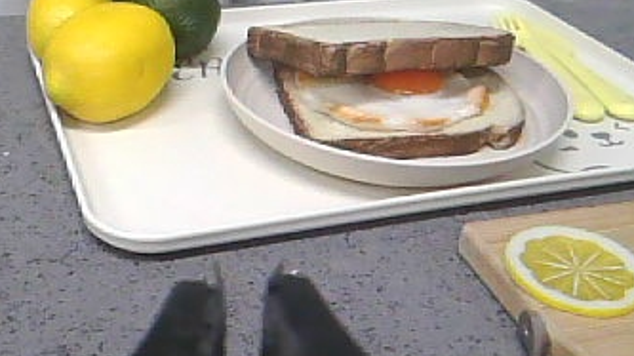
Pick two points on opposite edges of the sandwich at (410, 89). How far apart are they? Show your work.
Actual size ≈ 13.6 cm
Opposite edges: (277, 89), (511, 89)
Size in the image = 511 - 277 = 234 px
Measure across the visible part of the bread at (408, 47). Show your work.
Actual size ≈ 15.2 cm
Opposite edges: (248, 47), (513, 47)
Size in the image = 513 - 248 = 265 px
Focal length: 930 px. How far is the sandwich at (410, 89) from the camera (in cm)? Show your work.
Distance = focal length × actual size / size in the image = 930 × 13.6 / 234 = 54.1 cm
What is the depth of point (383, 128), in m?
0.491
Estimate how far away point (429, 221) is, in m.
0.460
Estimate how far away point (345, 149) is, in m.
0.482
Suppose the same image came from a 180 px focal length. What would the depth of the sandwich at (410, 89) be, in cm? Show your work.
Distance = focal length × actual size / size in the image = 180 × 13.6 / 234 = 10.5 cm
